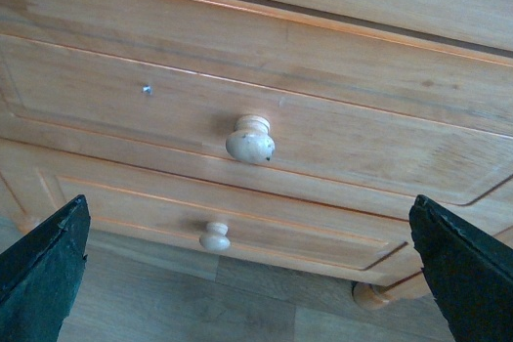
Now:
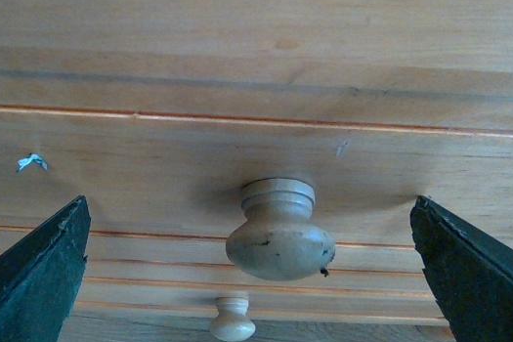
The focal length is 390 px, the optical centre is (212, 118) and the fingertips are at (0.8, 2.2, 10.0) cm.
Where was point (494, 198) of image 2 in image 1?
[353, 142]
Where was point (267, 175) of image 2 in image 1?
[249, 112]
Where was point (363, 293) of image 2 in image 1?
[301, 226]
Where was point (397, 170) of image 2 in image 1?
[306, 117]
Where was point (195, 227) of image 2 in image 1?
[209, 145]
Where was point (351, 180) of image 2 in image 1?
[286, 121]
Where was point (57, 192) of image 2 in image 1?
[147, 110]
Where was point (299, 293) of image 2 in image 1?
[261, 222]
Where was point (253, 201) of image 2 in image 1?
[240, 123]
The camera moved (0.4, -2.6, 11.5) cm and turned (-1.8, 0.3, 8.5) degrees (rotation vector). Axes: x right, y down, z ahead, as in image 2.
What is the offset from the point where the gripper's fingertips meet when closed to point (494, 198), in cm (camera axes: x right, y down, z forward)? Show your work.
In image 1: (353, 142)
Lens distortion: small
With the camera's turn undone = (353, 142) rotated by (1.8, -0.3, -8.5) degrees = (352, 109)
Shift in x = 352 - 494 = -142 px
Pixels from centre = 352 - 212 = 140 px
Depth = (focal length · move right - pixels from centre · move ahead) / shift = (390 · 0.4 - 140 · 11.5) / (-142) = (156 - 1610) / (-142) = -1454 / (-142) = 10.2 cm
Right of the camera = (x - centre x) · depth / focal length = (494 - 212) · 10.2 / 390 = 7.4 cm
Down from the camera = (y - centre y) · depth / focal length = (198 - 118) · 10.2 / 390 = 2.1 cm
Offset = (right, down, depth) - fingertips = (7.4, 2.1, 10.2) - (0.8, 2.2, 10.0) = (6.6, -0.1, 0.2) cm
If I closed now, would that point be between the fingertips? no
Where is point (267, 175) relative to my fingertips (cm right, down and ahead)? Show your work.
In image 1: (249, 112)
Lens distortion: small
With the camera's turn undone = (249, 112) rotated by (1.8, -0.3, -8.5) degrees = (245, 95)
Shift in y = 95 - 175 = -80 px
Pixels from centre = 95 - 118 = -23 px
Depth = (focal length · move down - pixels from centre · move ahead) / shift = (390 · (-2.6) - (-23) · 11.5) / (-80) = (-1014 - (-264.5)) / (-80) = -749.5 / (-80) = 9.4 cm
Right of the camera = (x - centre x) · depth / focal length = (267 - 212) · 9.4 / 390 = 1.3 cm
Down from the camera = (y - centre y) · depth / focal length = (175 - 118) · 9.4 / 390 = 1.4 cm
Offset = (right, down, depth) - fingertips = (1.3, 1.4, 9.4) - (0.8, 2.2, 10.0) = (0.5, -0.8, -0.6) cm
If I closed now, would that point be between the fingertips? maybe
